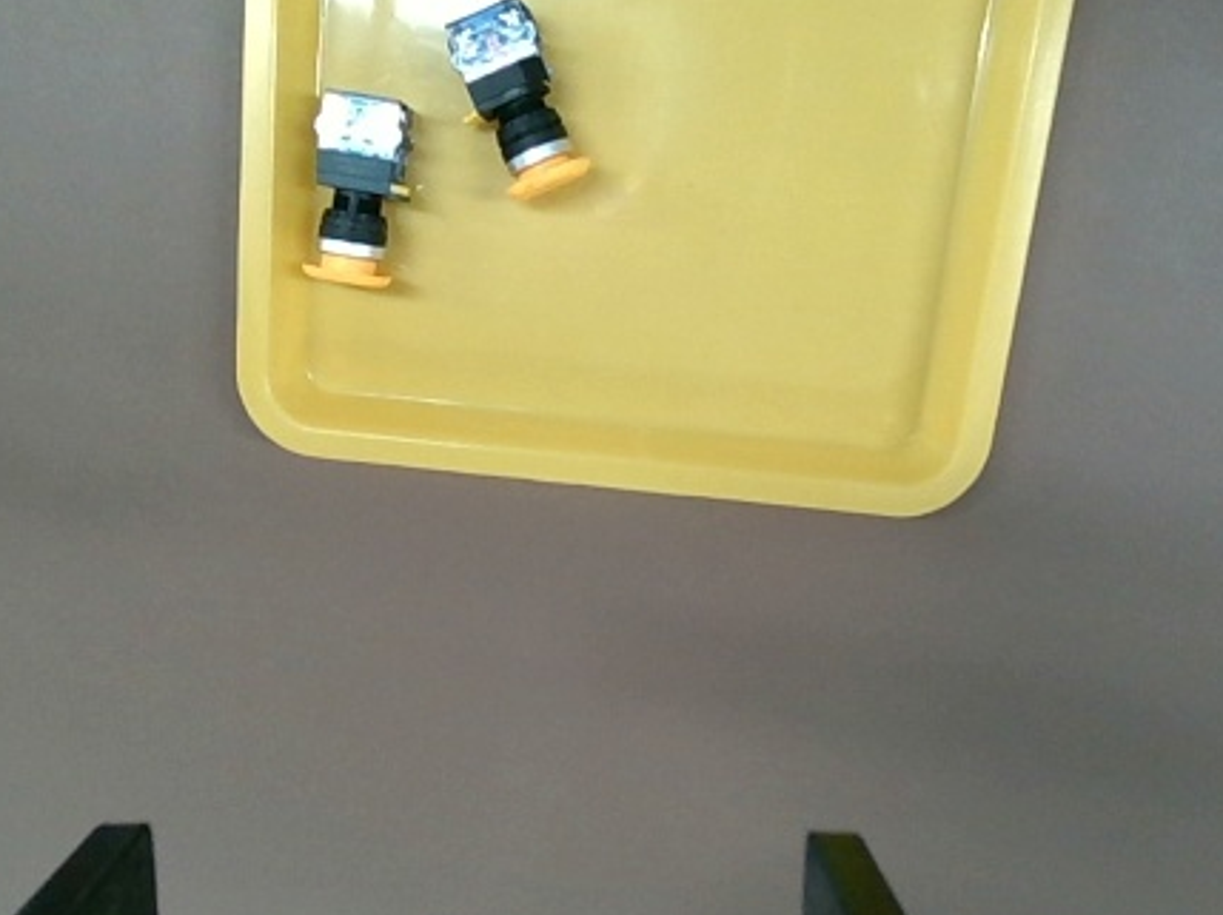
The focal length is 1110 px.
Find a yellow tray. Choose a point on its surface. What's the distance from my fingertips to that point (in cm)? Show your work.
Where the fingertips would meet: pixel (490, 856), depth ≈ 16.4 cm
Yellow tray: pixel (805, 44), depth ≈ 46.7 cm
Forward = object depth − fingertip depth = 46.7 − 16.4 = 30.3 cm
Right of the fingertips ≈ 11.4 cm
Down from the fingertips ≈ -23.4 cm
Straight-line distance = √(forward² + right² + down²) = √(30.3² + 11.4² + (-23.4)²) = 39.9 cm
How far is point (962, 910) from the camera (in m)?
0.55
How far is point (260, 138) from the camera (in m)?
0.47
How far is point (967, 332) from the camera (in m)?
0.48
